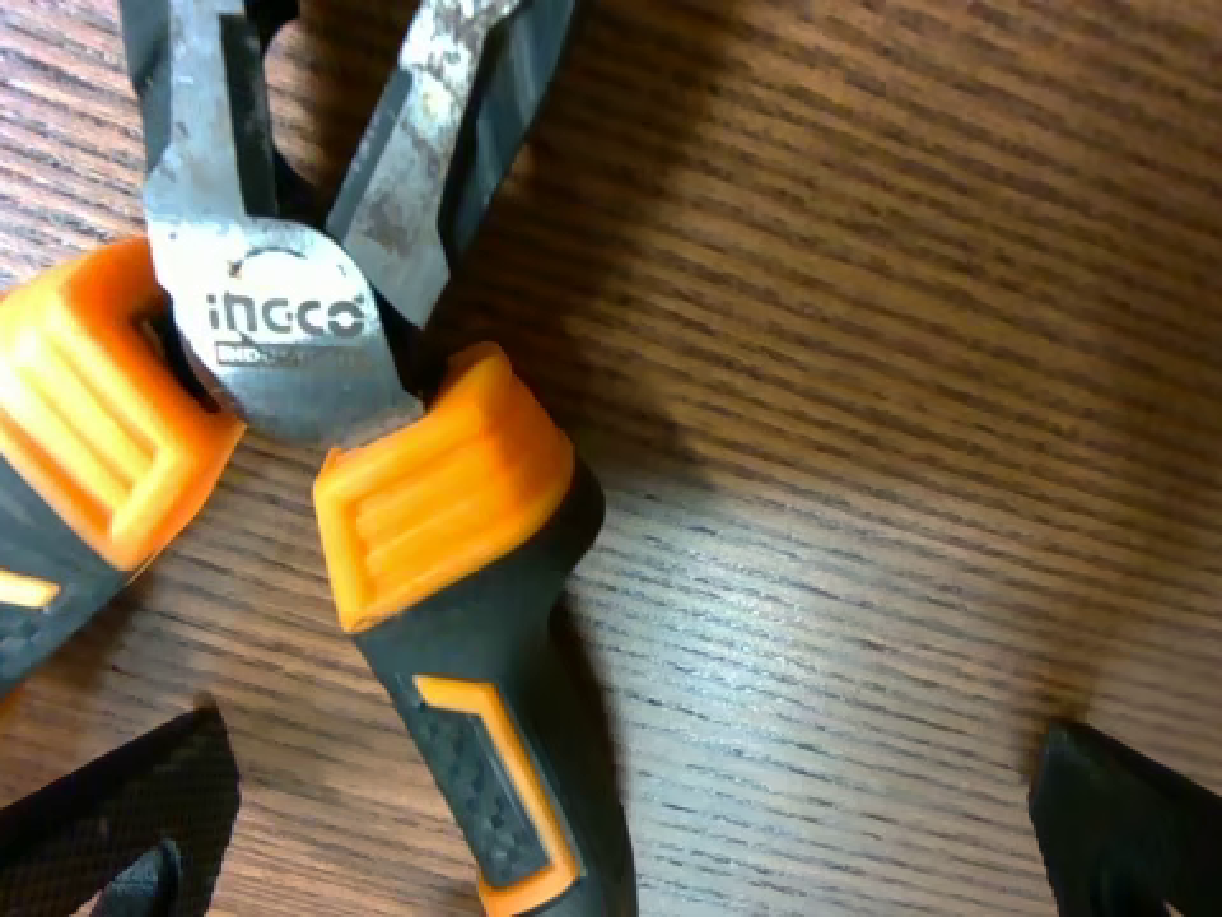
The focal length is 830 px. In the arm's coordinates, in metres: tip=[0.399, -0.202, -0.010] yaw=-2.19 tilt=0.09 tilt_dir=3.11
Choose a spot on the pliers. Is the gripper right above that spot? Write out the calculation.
Pliers: at (90, 390)
Spot straight below the gripper: (632, 758)
Offset right in the picture: about -0.037 m
Offset up in the picture: about 0.054 m
Picture right, in the arm's axes = (cos(yaw), sin(yaw)) = (cos(-2.19), sin(-2.19)) = (-0.580, -0.814)
Picture up, in the arm's axes = (-sin(yaw), cos(yaw)) = (0.814, -0.580)
Move = offset right * picture right + offset up * picture up = -0.037 * (-0.580, -0.814) + 0.054 * (0.814, -0.580) = (0.065, -0.001) m
Target = tip + move = (0.399, -0.202) + (0.065, -0.001) = (0.464, -0.203) m
Distance to move = sqrt(0.065^2 + (-0.001)^2) = 0.065 m
Lined up (within 0.02 m)? 0.065 >= 0.02, so no
